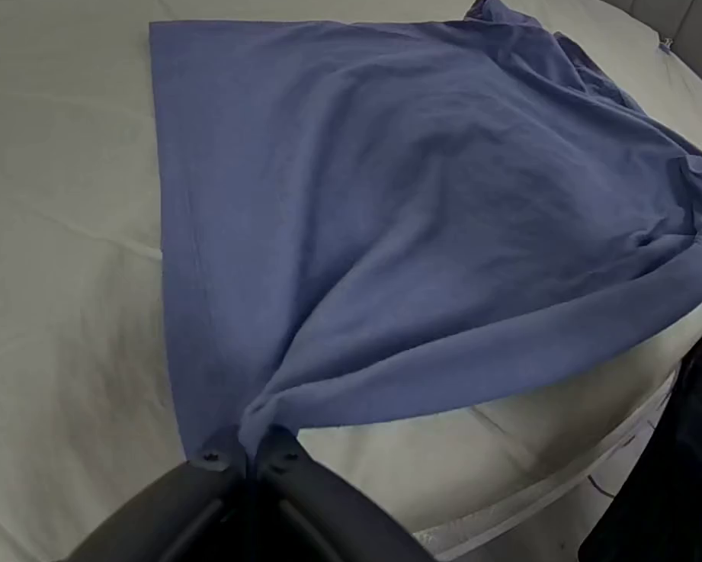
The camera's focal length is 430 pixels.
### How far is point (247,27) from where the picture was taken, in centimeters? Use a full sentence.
In this image, the depth of point (247,27) is roughly 39.1 cm.

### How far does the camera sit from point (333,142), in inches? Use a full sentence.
Along the camera's viewing axis, point (333,142) is 11.8 in out.

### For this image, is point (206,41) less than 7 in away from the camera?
no

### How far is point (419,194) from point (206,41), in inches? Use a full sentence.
The distance from point (419,194) to point (206,41) is 10.7 in.

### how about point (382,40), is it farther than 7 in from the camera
yes

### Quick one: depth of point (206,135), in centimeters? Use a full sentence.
The distance from the camera to point (206,135) is 29.3 cm.

